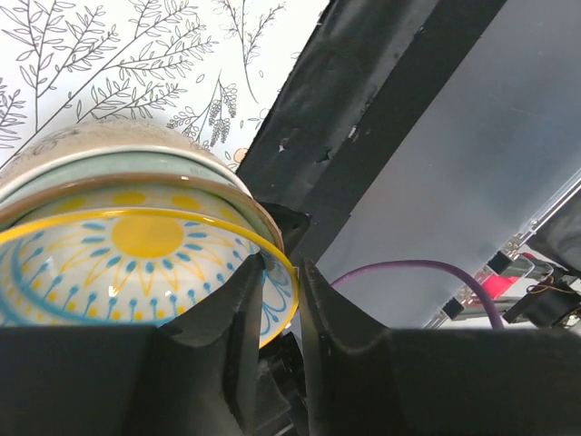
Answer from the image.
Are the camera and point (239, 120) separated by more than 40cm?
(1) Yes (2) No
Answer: (2)
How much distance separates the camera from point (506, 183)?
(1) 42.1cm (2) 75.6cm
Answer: (1)
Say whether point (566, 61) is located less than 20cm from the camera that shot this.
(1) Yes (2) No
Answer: (2)
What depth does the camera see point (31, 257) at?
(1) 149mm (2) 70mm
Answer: (1)
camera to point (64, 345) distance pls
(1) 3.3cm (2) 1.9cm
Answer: (1)
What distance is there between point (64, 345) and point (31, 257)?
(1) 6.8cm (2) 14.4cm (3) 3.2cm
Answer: (2)
